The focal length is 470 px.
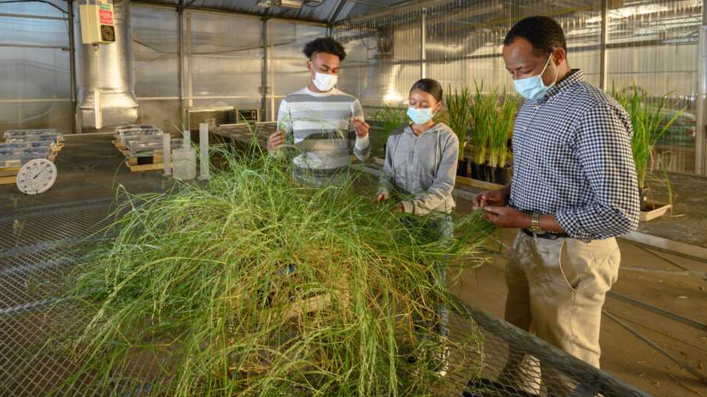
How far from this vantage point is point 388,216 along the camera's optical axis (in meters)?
1.11

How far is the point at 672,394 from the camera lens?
2.18m

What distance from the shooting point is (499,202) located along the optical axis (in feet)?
4.90

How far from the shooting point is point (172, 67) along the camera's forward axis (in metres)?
9.64

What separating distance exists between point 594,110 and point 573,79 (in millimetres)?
162

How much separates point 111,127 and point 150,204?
6.27 metres

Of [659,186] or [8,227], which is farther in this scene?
[659,186]

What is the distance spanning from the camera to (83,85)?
6.93 metres

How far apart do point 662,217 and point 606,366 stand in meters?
0.84

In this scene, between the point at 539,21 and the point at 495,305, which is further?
the point at 495,305

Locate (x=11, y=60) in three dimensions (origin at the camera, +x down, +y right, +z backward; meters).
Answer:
(-2.41, -5.96, -8.15)

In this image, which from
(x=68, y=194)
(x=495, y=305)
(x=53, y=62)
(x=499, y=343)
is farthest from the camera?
(x=53, y=62)

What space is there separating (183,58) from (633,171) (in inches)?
392

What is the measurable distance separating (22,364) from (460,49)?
7496mm

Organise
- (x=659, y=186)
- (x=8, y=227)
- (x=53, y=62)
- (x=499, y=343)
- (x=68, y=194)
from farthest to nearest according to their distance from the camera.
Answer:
(x=53, y=62) > (x=659, y=186) > (x=68, y=194) > (x=8, y=227) > (x=499, y=343)

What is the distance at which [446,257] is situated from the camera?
104cm

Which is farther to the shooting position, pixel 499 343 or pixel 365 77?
pixel 365 77

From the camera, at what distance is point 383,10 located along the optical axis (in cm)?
737

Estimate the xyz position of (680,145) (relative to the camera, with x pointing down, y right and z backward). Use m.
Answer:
(-0.56, 3.42, -5.07)

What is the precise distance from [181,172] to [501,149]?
70.5 inches

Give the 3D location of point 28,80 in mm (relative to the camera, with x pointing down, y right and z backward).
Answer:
(-2109, -5774, -8320)

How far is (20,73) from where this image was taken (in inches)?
324

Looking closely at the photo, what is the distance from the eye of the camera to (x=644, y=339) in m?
2.32
